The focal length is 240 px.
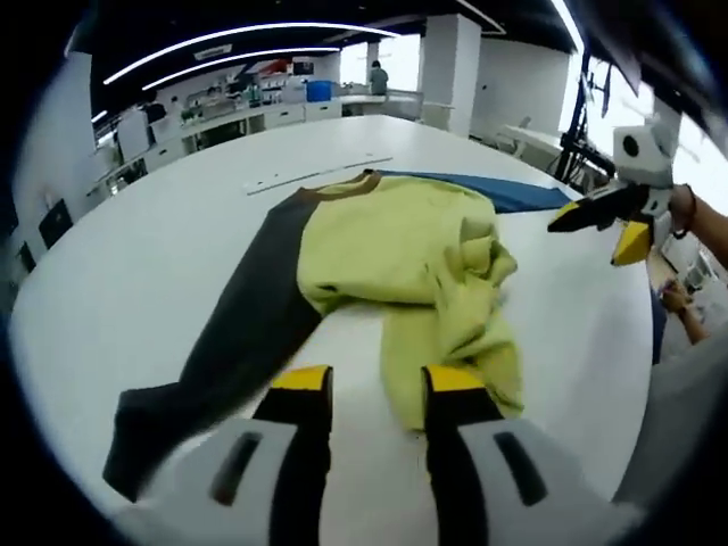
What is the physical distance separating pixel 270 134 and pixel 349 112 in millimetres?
2741

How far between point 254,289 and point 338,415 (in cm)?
11.9

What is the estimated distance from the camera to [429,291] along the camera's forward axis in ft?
0.589

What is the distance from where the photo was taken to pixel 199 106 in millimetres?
3361

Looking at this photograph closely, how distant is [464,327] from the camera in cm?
13.5

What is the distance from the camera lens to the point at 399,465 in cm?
10.2

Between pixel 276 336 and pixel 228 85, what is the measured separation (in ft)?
20.703

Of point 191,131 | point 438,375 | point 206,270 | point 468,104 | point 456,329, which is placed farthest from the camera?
point 468,104

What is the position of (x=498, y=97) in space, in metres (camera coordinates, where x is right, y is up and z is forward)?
(2.559, 3.483, 3.496)

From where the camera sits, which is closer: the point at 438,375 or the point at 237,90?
the point at 438,375

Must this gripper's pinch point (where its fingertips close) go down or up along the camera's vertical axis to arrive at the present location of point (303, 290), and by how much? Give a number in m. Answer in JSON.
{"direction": "up", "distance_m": 0.033}

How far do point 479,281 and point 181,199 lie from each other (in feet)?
1.664

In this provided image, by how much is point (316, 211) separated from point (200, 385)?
22.7cm

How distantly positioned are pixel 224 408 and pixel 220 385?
0.017 metres

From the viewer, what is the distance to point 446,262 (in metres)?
0.174

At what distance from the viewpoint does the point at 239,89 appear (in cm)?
371.9

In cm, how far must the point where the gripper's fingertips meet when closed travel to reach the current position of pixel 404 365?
3.7

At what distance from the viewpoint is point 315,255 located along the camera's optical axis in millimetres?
214

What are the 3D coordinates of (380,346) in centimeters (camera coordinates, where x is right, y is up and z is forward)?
(0.5, -5.6, 16.3)

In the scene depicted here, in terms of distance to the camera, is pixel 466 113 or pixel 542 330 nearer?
pixel 542 330

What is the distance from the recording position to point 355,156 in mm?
468

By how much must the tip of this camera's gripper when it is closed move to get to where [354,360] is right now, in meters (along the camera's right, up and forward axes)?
(-0.011, -0.013, 0.030)

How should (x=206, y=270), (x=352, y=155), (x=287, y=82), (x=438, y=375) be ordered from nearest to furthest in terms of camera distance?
(x=438, y=375), (x=206, y=270), (x=352, y=155), (x=287, y=82)

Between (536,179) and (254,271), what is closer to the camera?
(254,271)

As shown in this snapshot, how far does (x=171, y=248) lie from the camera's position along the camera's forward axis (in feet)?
0.768

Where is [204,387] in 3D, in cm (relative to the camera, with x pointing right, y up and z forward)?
(-11.2, -7.9, 11.4)

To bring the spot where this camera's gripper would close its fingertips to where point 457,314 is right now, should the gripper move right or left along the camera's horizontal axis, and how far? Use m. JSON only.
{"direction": "right", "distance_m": 0.056}
